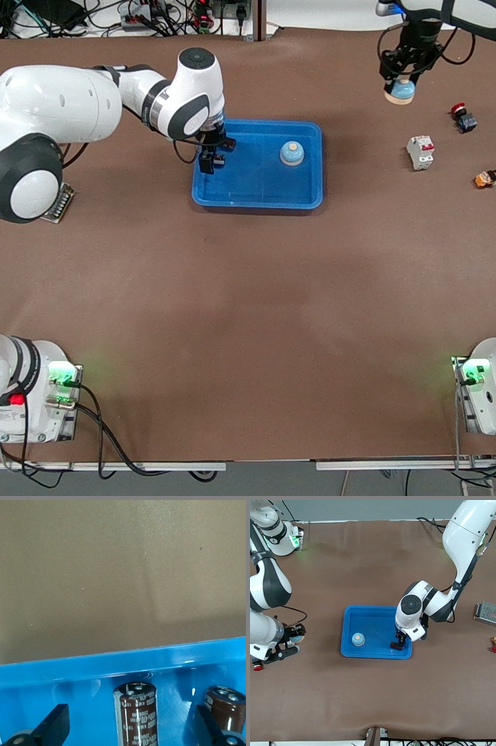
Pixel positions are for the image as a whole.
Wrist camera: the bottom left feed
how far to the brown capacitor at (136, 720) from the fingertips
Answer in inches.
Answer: 1.0
